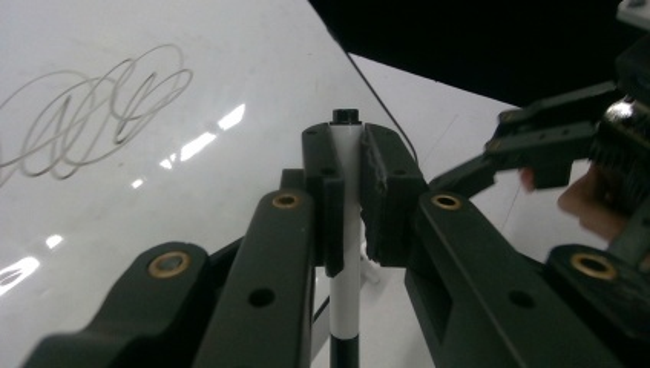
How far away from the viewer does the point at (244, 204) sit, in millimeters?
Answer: 201 millimeters
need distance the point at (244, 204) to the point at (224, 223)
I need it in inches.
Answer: 0.6 inches
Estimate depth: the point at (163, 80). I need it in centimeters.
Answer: 19.1 centimeters
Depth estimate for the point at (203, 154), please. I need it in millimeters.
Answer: 195 millimeters
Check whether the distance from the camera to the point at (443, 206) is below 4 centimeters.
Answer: no
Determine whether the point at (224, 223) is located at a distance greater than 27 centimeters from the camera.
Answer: no
